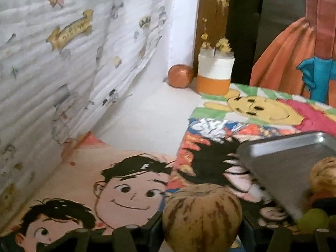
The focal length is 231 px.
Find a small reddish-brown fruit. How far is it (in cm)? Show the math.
Pixel: (181, 76)
Edges: (167, 74), (193, 78)
Size in pixels = √((193 - 167)² + (78 - 74)²) = 26 px
True size ≈ 6.4 cm
Depth = focal length × true size / size in pixels = 231 × 6.4 / 26 = 56.9 cm
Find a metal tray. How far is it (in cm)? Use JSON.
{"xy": [277, 162], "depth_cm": 30.5}
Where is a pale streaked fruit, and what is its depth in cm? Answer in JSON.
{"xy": [330, 176], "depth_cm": 22.3}
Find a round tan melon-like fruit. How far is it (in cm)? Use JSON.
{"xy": [202, 222], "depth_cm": 11.8}
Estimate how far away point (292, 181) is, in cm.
27.3
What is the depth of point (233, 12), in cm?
66.1
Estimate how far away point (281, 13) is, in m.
0.627
